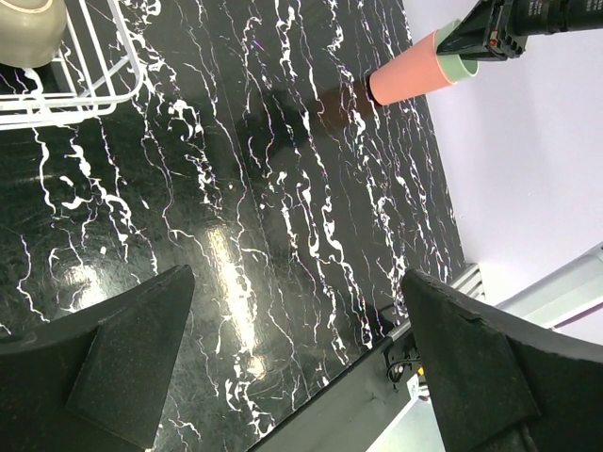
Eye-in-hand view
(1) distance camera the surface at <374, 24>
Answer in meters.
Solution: 0.682m
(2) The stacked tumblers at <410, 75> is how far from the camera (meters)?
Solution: 0.584m
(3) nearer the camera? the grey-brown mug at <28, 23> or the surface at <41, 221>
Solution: the grey-brown mug at <28, 23>
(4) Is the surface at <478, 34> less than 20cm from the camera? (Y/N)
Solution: N
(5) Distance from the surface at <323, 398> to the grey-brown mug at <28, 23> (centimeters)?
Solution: 49.0cm
